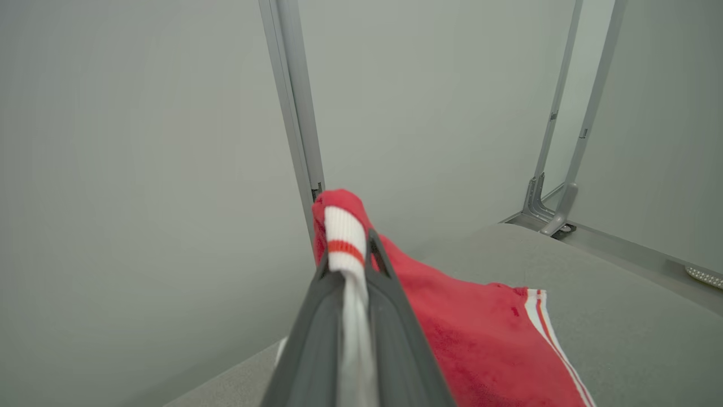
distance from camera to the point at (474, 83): 796 mm.
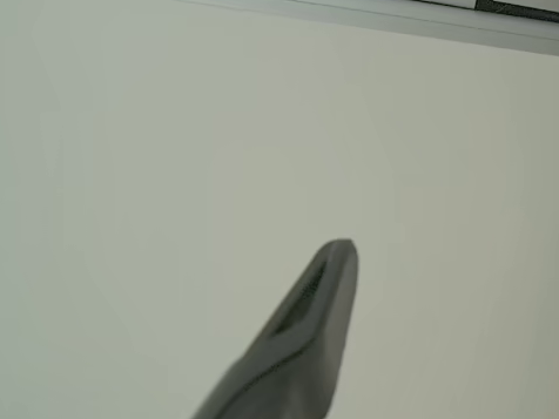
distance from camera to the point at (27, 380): 1064 mm.
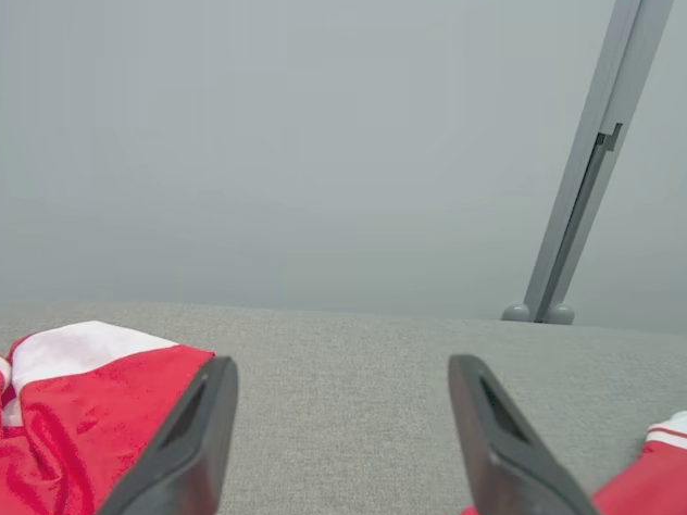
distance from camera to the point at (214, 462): 83 mm.
